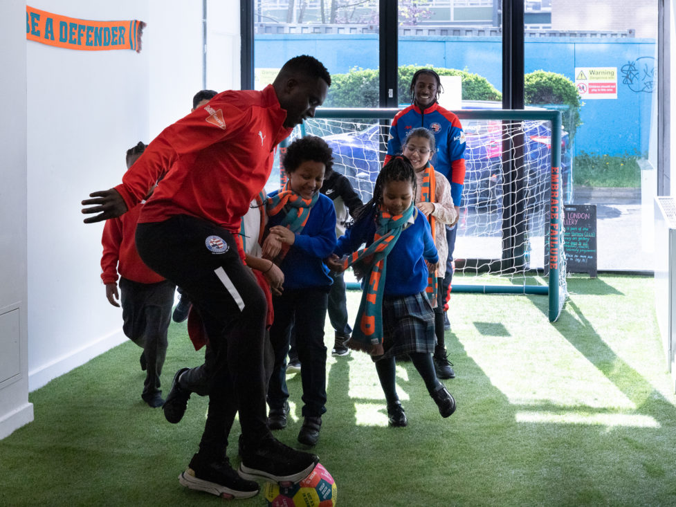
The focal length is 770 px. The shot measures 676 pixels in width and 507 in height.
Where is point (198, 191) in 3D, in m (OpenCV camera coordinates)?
(-0.40, -0.18, 2.23)

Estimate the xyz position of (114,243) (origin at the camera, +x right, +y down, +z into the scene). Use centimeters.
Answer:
(-99, -4, 341)

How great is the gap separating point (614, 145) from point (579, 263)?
1.11 meters

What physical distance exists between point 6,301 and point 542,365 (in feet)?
8.51

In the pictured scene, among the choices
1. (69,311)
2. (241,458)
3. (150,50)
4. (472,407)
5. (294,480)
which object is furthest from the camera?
(150,50)

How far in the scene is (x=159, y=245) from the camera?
87.2 inches

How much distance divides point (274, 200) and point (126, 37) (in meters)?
2.15

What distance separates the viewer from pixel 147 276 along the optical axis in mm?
3367

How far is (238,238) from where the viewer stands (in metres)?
2.56

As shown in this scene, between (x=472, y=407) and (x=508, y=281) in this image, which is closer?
(x=472, y=407)

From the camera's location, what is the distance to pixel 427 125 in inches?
172

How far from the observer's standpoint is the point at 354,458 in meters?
2.73

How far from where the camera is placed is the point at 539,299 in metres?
5.87

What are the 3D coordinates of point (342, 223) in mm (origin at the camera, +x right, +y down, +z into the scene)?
(21, -151, 3906)

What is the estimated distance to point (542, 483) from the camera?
2496 mm

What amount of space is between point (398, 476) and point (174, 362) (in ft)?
6.31

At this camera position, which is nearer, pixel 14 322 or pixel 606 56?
pixel 14 322

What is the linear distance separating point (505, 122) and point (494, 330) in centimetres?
243

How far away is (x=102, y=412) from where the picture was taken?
329 centimetres

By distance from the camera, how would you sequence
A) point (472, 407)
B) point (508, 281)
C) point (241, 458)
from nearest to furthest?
point (241, 458), point (472, 407), point (508, 281)

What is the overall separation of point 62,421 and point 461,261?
13.7 feet

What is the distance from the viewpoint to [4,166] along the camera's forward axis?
2.94 metres

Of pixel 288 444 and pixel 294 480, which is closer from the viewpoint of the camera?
pixel 294 480
